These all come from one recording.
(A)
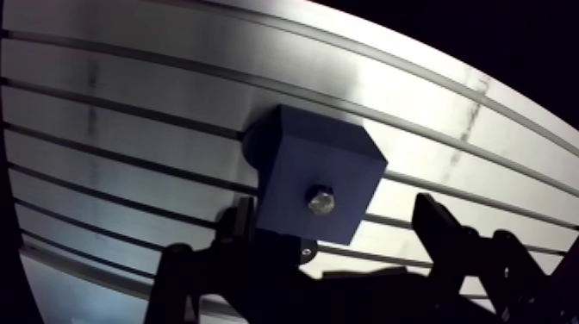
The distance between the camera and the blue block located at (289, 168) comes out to 21.6 centimeters.
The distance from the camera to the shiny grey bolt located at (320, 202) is 21.9 centimeters.
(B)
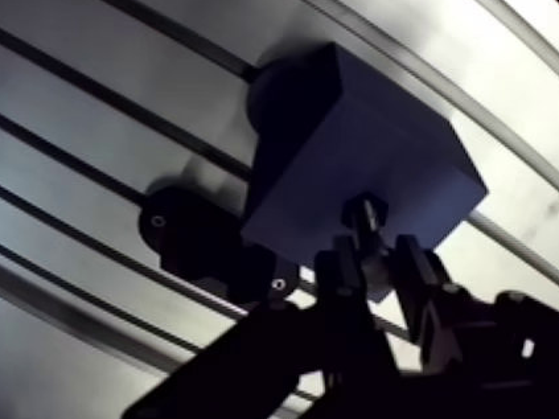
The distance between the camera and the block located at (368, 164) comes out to 19.0 centimeters.
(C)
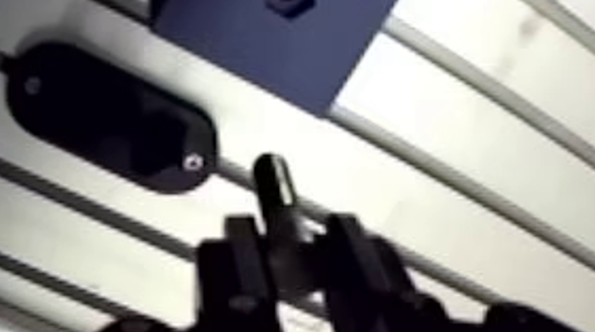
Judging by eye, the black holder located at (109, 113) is 35.5 centimeters from the camera.
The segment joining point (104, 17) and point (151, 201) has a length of 9.6 centimeters.
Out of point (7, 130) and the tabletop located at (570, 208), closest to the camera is point (7, 130).
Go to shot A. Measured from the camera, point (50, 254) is 34.9 centimeters away.
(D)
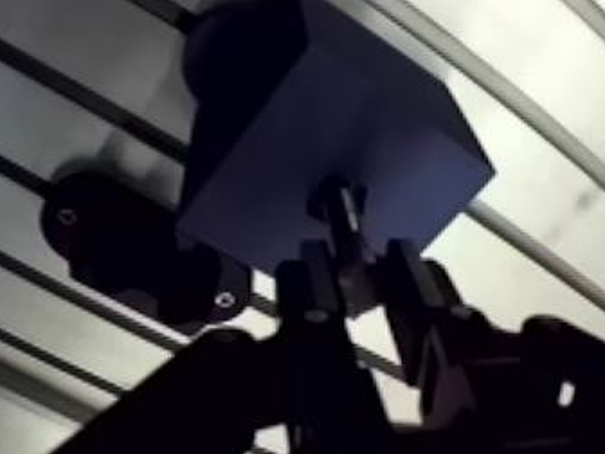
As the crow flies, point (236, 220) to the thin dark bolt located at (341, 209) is 3.8 centimeters.
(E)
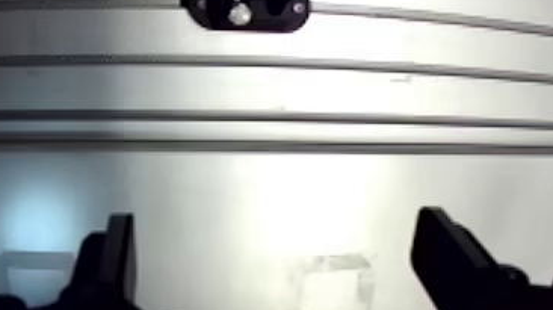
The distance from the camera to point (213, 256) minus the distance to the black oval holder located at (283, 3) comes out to 7.5 centimeters.
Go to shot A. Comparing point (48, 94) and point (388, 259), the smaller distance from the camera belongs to point (48, 94).
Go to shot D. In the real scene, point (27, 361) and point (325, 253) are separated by 25.2 centimeters, point to point.
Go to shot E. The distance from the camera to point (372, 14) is 51.5 centimeters.
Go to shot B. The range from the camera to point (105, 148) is 27.2 centimeters.
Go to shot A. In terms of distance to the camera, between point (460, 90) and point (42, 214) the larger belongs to point (42, 214).
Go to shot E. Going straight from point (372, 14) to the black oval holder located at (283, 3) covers 9.0 centimeters.
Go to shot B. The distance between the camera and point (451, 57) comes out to 23.3 centimeters.
